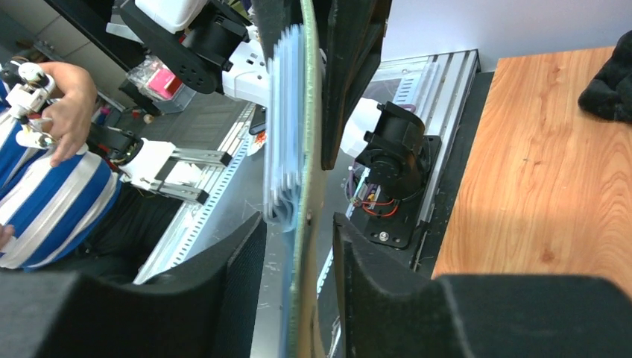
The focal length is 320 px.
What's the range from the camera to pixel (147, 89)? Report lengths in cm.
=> 316.8 centimetres.
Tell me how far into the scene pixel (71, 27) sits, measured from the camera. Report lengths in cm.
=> 320.9 centimetres.
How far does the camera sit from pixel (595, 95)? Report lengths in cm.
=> 40.2 centimetres.
